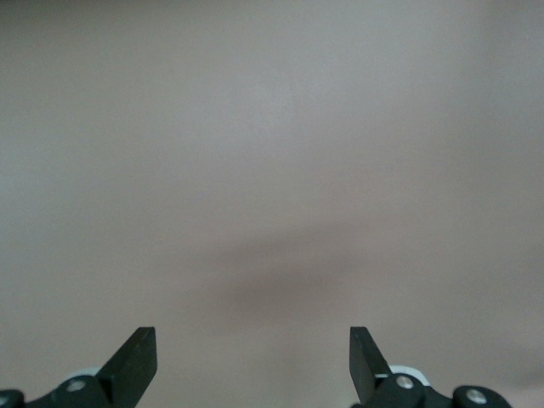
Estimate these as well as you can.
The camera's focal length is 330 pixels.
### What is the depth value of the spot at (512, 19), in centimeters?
About 55.1 cm.

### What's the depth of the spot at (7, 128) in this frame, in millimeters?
About 585 mm.

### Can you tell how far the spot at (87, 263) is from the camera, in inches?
About 24.6 in.

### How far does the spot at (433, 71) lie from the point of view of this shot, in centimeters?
About 56.5 cm.

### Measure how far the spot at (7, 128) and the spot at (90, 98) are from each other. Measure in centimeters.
About 16.3 cm.

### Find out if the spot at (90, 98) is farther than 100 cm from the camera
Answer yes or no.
No.

